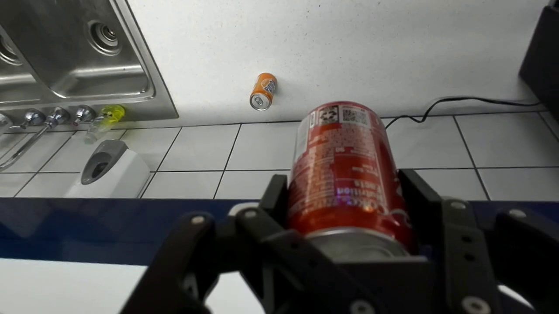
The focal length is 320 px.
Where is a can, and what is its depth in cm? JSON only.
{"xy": [346, 204], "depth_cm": 12.0}
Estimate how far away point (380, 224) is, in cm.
11.7
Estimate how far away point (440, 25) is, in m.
0.712
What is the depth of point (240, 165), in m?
0.859
